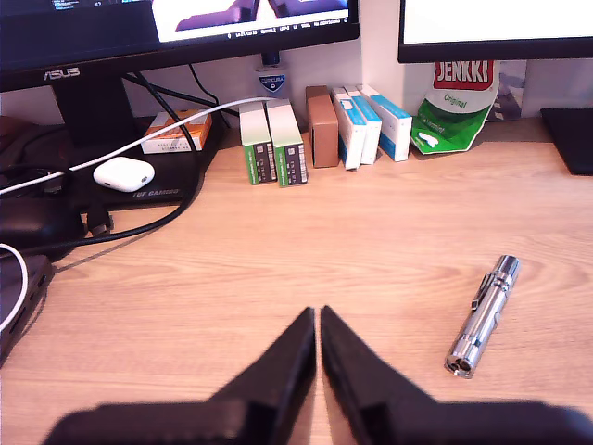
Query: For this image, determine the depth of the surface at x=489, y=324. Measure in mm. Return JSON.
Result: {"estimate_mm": 275}
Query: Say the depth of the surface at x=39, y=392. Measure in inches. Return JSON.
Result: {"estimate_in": 10.5}
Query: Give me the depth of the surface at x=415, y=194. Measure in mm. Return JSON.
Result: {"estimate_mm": 434}
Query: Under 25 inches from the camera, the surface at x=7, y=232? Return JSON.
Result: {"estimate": true}
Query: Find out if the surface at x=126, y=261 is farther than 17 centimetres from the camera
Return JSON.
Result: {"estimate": true}
